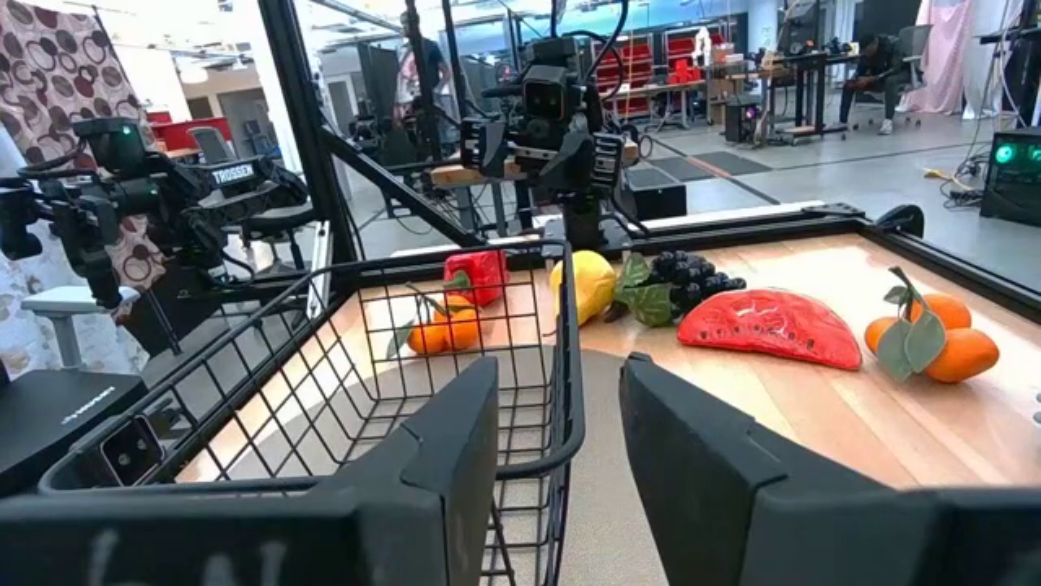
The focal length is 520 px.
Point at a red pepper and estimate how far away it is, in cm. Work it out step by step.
Position in the image: (482, 266)
Edge pixels: (446, 281), (508, 276)
Apparent span = √((508 - 446)² + (281 - 276)²) = 62 px
Real span ≈ 8.1 cm
Depth = focal length · real span / apparent span = 520 · 8.1 / 62 = 67.9 cm
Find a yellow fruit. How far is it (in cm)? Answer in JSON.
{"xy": [594, 274], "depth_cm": 57.4}
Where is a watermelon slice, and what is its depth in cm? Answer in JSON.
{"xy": [775, 323], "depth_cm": 45.3}
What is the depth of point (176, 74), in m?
3.778
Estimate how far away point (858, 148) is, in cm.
452.6
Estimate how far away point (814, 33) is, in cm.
466.4
